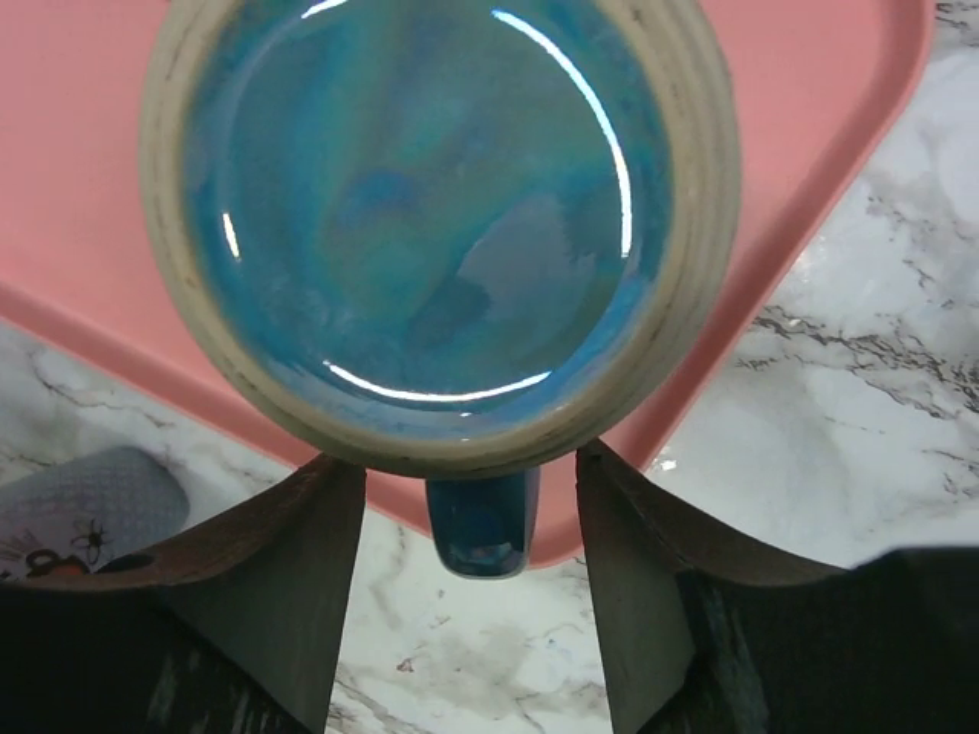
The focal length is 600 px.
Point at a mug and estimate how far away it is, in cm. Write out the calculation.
Pixel: (444, 220)
Opposite edges: (169, 289), (718, 289)
Apparent size = 718 - 169 = 549 px
Physical size ≈ 7.6 cm
Distance = focal length * physical size / apparent size = 600 * 7.6 / 549 = 8.3 cm
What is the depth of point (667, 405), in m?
0.198
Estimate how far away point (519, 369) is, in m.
0.085
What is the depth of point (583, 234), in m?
0.080
